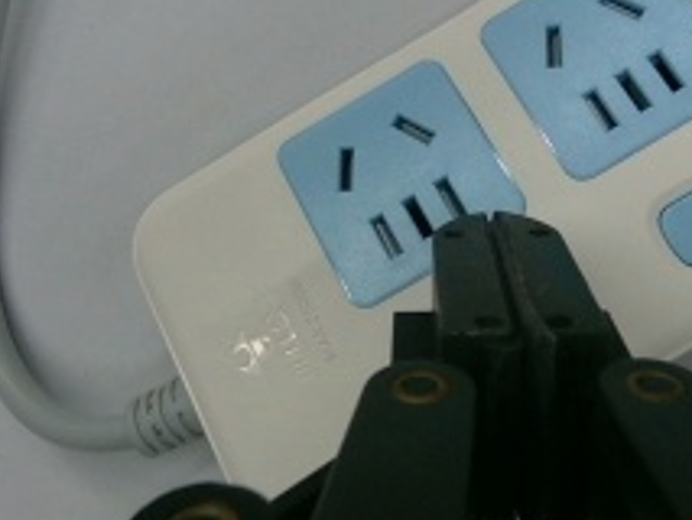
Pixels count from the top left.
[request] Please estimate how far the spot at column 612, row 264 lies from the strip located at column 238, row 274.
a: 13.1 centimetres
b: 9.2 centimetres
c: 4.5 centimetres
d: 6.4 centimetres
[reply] d: 6.4 centimetres
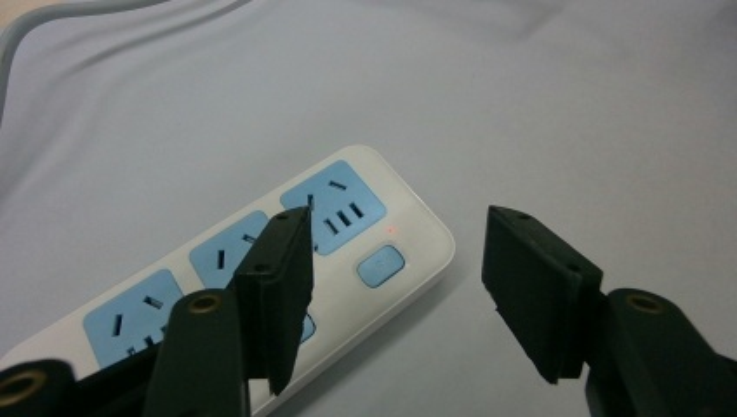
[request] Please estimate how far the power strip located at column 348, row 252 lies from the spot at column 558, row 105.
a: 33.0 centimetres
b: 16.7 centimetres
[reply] b: 16.7 centimetres
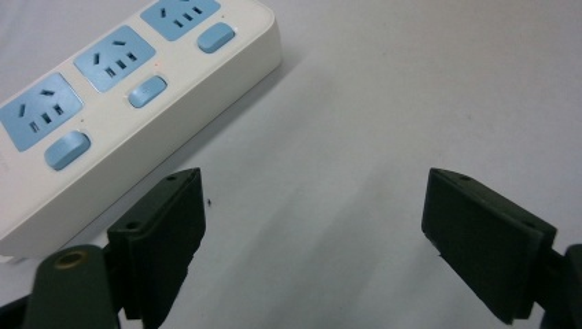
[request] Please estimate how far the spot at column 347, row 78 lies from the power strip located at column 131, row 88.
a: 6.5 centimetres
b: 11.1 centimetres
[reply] b: 11.1 centimetres
